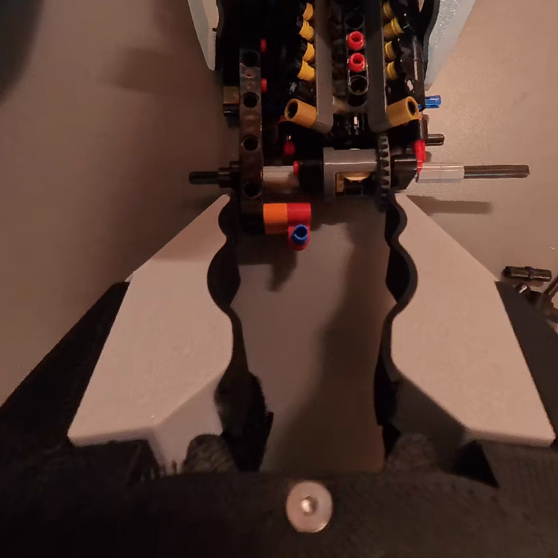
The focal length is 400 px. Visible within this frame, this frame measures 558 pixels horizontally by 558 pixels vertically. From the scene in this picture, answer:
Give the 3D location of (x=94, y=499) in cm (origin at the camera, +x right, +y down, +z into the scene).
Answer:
(-2.4, 2.9, 6.0)

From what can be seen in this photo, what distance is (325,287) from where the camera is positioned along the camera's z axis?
0.152 m

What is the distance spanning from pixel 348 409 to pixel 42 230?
134 millimetres

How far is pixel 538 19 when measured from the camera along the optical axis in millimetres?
153

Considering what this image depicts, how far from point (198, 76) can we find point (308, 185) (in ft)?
0.238

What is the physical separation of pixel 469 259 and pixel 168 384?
0.073m

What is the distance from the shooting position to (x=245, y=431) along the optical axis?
0.148 meters

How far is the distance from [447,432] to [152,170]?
0.459ft

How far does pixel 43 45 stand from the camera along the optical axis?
6.55 inches

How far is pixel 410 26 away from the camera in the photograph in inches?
4.83

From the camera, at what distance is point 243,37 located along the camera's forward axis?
0.136m

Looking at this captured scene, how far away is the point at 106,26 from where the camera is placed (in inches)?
6.51

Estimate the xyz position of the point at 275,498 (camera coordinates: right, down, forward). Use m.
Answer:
(0.000, 0.027, 0.054)

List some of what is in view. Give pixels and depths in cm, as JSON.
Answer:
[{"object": "assembly", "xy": [332, 66], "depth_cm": 13.2}]

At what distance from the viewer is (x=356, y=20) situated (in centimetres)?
12.8
